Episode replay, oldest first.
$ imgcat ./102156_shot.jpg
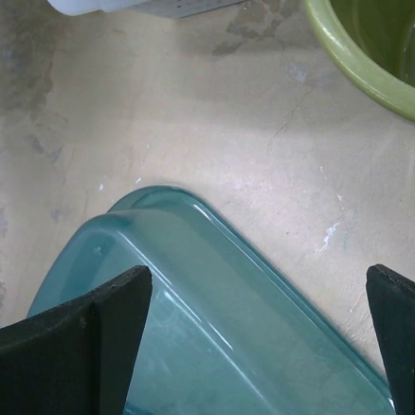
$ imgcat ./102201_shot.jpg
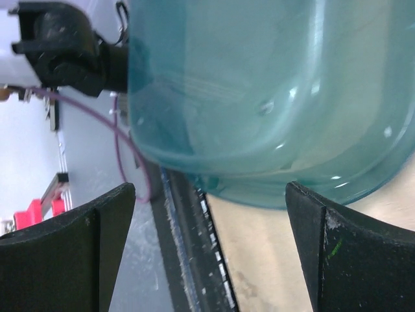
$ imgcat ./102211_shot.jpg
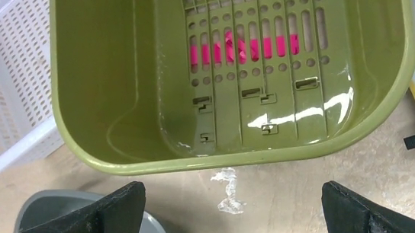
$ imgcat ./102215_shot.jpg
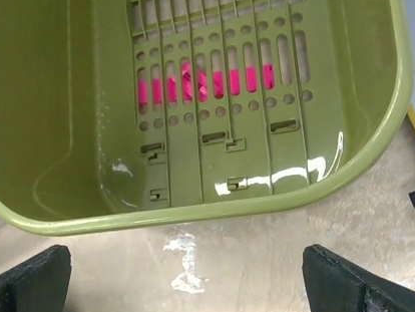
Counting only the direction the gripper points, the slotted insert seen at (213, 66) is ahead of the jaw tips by 0.269 metres.
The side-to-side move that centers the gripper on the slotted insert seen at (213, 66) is 0.026 metres right.
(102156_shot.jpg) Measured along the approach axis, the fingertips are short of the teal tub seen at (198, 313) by 0.038 metres.
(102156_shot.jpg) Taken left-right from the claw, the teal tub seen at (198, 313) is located 0.043 metres left.
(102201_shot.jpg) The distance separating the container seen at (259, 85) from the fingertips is 0.130 metres.
